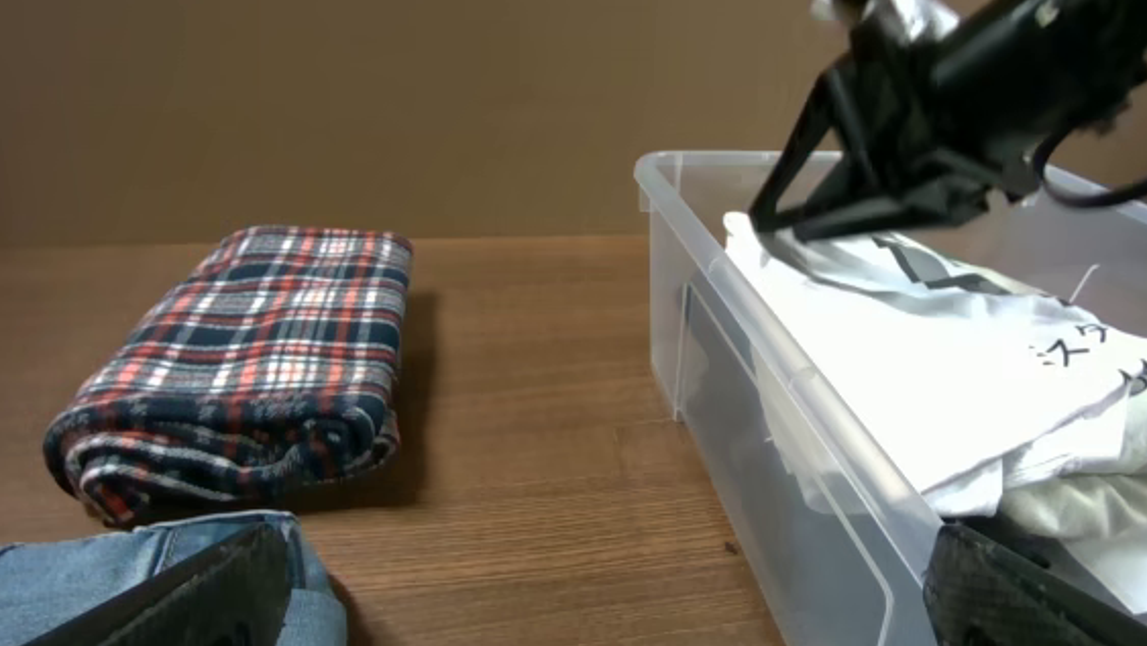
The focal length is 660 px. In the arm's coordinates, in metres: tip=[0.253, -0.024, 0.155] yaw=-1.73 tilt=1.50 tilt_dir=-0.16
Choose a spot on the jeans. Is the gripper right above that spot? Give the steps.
Jeans: at (82, 567)
Where the gripper would land: below the picture
Offset right in the picture: about -0.165 m
Offset up in the picture: about 0.076 m
Picture right, in the arm's axes = (cos(yaw), sin(yaw)) = (cos(-1.73), sin(-1.73)) = (-0.159, -0.987)
Picture up, in the arm's axes = (-sin(yaw), cos(yaw)) = (0.987, -0.159)
Move = offset right * picture right + offset up * picture up = -0.165 * (-0.159, -0.987) + 0.076 * (0.987, -0.159) = (0.101, 0.151) m
Target = tip + move = (0.253, -0.024) + (0.101, 0.151) = (0.354, 0.127) m
Length of the move = sqrt(0.101^2 + 0.151^2) = 0.182 m
Lined up (within 0.02 m)? 0.182 >= 0.02, so no
